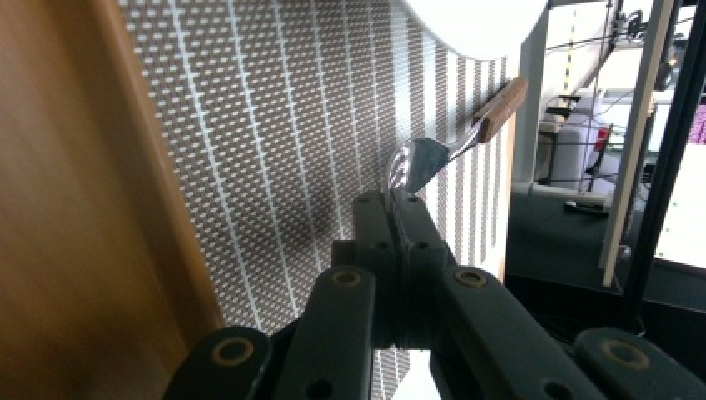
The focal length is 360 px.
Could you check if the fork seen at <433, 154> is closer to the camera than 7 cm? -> No
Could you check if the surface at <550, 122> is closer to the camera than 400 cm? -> Yes
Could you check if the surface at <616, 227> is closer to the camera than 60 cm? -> No
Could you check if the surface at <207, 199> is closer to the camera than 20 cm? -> Yes
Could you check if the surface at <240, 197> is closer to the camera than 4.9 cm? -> No
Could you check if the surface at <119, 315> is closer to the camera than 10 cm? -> Yes
